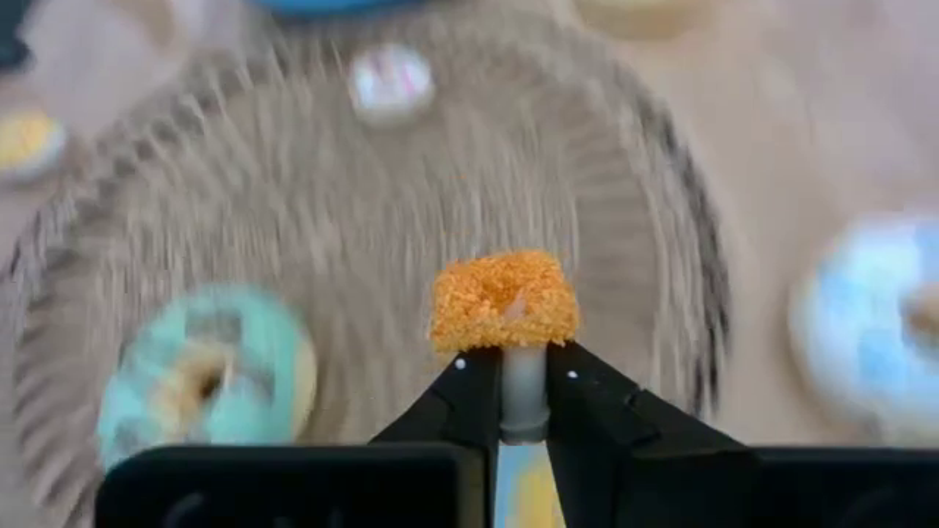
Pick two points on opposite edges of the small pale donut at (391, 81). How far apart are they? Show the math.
Actual span ≈ 4.6 cm
Edges: (349, 93), (431, 75)
Span in the image = √((431 − 349)² + (93 − 75)²) = 84 px
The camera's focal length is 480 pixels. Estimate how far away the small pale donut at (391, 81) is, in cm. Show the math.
Distance from the camera = focal length × actual span / span in the image = 480 × 4.6 / 84 = 26.3 cm
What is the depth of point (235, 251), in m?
0.238
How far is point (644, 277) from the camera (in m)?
0.205
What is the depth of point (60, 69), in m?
0.351
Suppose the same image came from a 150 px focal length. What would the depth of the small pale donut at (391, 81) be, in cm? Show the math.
Distance from the camera = focal length × actual span / span in the image = 150 × 4.6 / 84 = 8.2 cm
